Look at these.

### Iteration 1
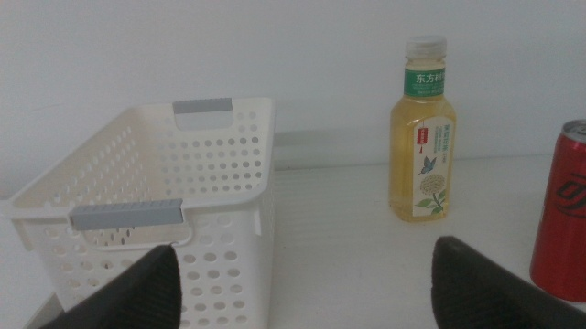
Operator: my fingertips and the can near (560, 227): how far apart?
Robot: I estimate 0.313 m.
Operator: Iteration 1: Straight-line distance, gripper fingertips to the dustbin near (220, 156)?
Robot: About 0.421 m.

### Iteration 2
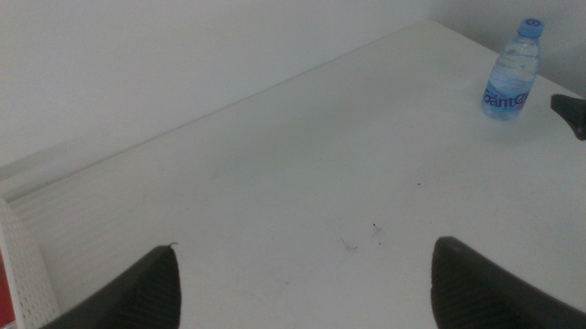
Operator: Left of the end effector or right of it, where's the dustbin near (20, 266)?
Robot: Left.
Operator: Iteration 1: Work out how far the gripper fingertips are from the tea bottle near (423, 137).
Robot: 0.350 m away.
